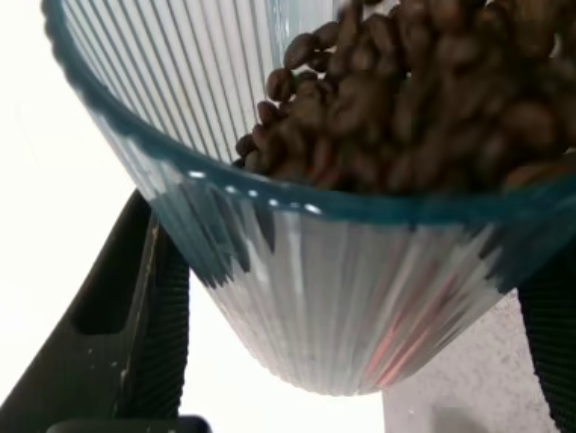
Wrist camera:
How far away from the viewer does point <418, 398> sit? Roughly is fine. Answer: 52 cm
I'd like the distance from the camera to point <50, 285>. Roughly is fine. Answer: 43 cm
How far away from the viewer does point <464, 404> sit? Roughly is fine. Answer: 43 cm
